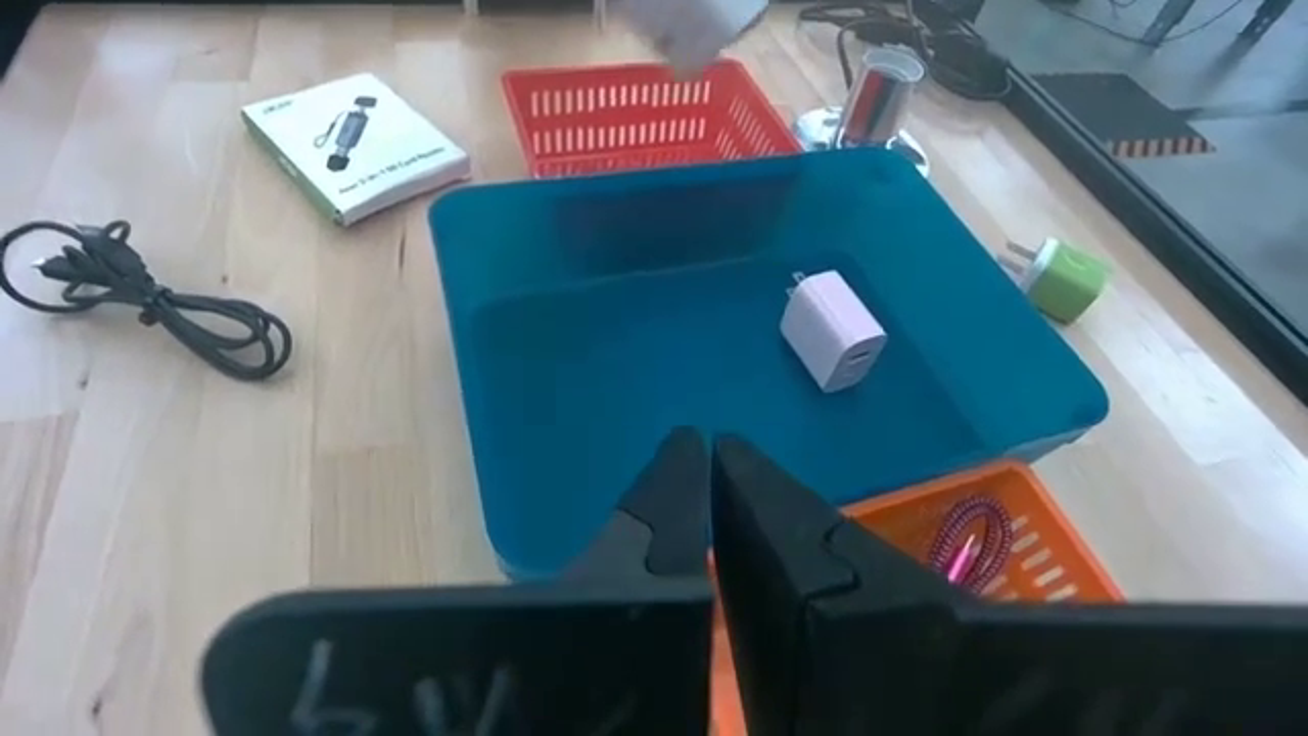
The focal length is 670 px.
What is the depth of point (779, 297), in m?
0.378
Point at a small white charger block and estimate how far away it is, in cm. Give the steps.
Position in the image: (832, 326)
Opposite edges: (796, 286), (865, 375)
Span in pixels = √((865 − 796)² + (375 − 286)²) = 113 px
True span ≈ 5.6 cm
Depth = focal length × true span / span in pixels = 670 × 5.6 / 113 = 33.2 cm
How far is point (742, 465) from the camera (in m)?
0.091
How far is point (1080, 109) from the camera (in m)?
2.349
